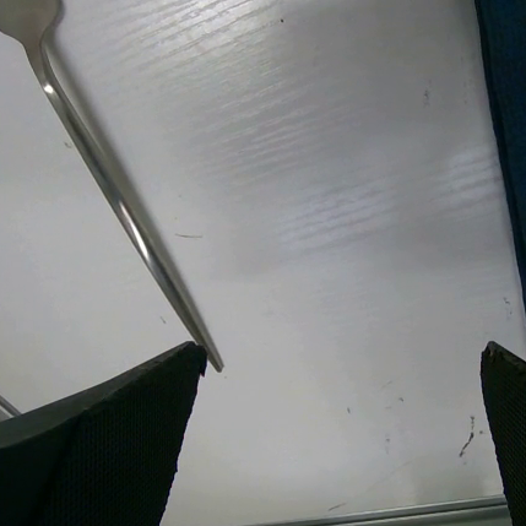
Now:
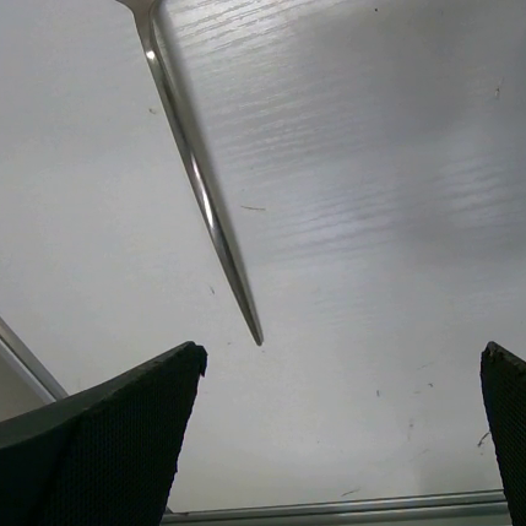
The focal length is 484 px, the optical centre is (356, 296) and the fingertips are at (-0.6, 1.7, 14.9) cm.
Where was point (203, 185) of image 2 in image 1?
[131, 218]
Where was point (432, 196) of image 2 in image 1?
[375, 210]
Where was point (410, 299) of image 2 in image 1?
[368, 315]
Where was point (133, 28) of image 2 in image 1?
[25, 62]
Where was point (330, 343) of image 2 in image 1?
[293, 365]
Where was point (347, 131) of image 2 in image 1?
[273, 151]
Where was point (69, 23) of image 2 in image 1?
out of view
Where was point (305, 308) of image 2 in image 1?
[261, 332]
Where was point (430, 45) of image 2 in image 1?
[347, 54]
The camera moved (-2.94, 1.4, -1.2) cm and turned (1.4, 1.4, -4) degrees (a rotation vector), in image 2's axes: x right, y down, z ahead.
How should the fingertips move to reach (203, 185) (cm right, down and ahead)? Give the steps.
In image 1: (131, 218)
Lens distortion: small
Corrected for the turn = (131, 218) rotated by (-1.4, -1.4, 4) degrees = (123, 213)
Shift in x = 123 − 203 = -80 px
Pixels from centre = 123 − 356 = -233 px
Depth = (focal length × move right − pixels from centre × move ahead) ÷ shift = (484 × (-2.94) − (-233) × (-1.2)) ÷ (-80) = (-1422.96 − 279.6) ÷ (-80) = -1702.56 ÷ (-80) = 21.3 cm
Right of the camera = (x − centre x) × depth ÷ focal length = (203 − 356) × 21.3 ÷ 484 = -6.7 cm
Down from the camera = (y − centre y) × depth ÷ focal length = (185 − 296) × 21.3 ÷ 484 = -4.9 cm
From the fingertips = (right, down, depth) − fingertips = (-6.7, -4.9, 21.3) − (-0.6, 1.7, 14.9) = (-6.1, -6.6, 6.4) cm
Between the fingers? no
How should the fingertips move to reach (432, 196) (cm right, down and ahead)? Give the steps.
In image 1: (375, 210)
Lens distortion: small
Corrected for the turn = (375, 210) rotated by (-1.4, -1.4, 4) degrees = (369, 223)
Shift in x = 369 − 432 = -63 px
Pixels from centre = 369 − 356 = 13 px
Depth = (focal length × move right − pixels from centre × move ahead) ÷ shift = (484 × (-2.94) − 13 × (-1.2)) ÷ (-63) = (-1422.96 − (-15.6)) ÷ (-63) = -1407.36 ÷ (-63) = 22.3 cm
Right of the camera = (x − centre x) × depth ÷ focal length = (432 − 356) × 22.3 ÷ 484 = 3.5 cm
Down from the camera = (y − centre y) × depth ÷ focal length = (196 − 296) × 22.3 ÷ 484 = -4.6 cm
From the fingertips = (right, down, depth) − fingertips = (3.5, -4.6, 22.3) − (-0.6, 1.7, 14.9) = (4.1, -6.3, 7.4) cm
Between the fingers? no
